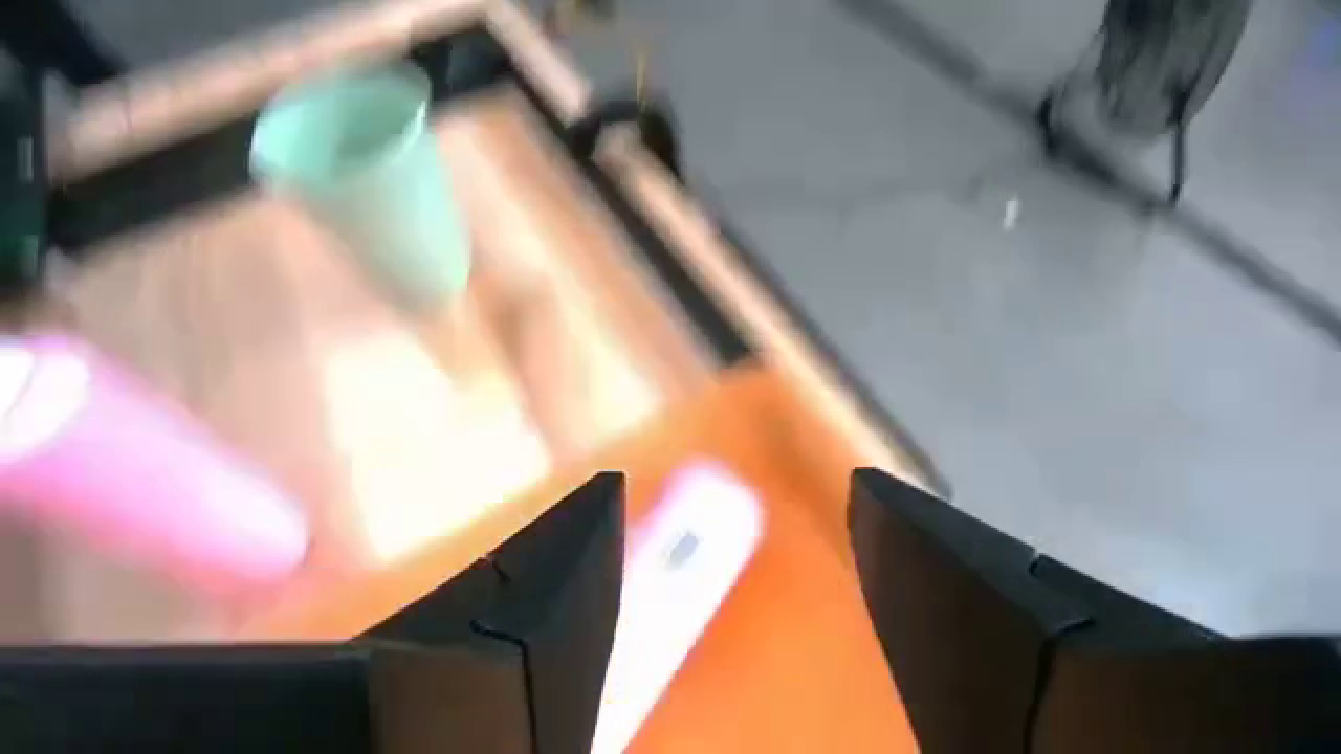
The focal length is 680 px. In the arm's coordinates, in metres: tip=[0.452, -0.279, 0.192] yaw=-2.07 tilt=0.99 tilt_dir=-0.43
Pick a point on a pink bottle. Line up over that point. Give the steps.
Pink bottle: at (118, 472)
Where the gripper would land: (761, 708)
Gap right in the image ≈ -0.199 m
Gap up in the image ≈ 0.051 m
Image right, in the arm's axes = (cos(yaw), sin(yaw)) = (cos(-2.07), sin(-2.07)) = (-0.479, -0.878)
Image up, in the arm's axes = (-sin(yaw), cos(yaw)) = (0.878, -0.479)
Move = gap right * image right + gap up * image up = -0.199 * (-0.479, -0.878) + 0.051 * (0.878, -0.479) = (0.140, 0.150) m
Goal = tip + move = (0.452, -0.279) + (0.140, 0.150) = (0.592, -0.129) m
Distance to move = sqrt(0.140^2 + 0.150^2) = 0.205 m
Lined up already (within 0.02 m)? 0.205 >= 0.02, so no
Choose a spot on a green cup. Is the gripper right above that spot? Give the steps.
Green cup: at (342, 139)
Where the gripper would land: (761, 708)
Gap right in the image ≈ -0.194 m
Gap up in the image ≈ 0.249 m
Image right, in the arm's axes = (cos(yaw), sin(yaw)) = (cos(-2.07), sin(-2.07)) = (-0.479, -0.878)
Image up, in the arm's axes = (-sin(yaw), cos(yaw)) = (0.878, -0.479)
Move = gap right * image right + gap up * image up = -0.194 * (-0.479, -0.878) + 0.249 * (0.878, -0.479) = (0.312, 0.051) m
Goal = tip + move = (0.452, -0.279) + (0.312, 0.051) = (0.764, -0.228) m
Distance to move = sqrt(0.312^2 + 0.051^2) = 0.316 m
Lined up (within 0.02 m)? 0.316 >= 0.02, so no
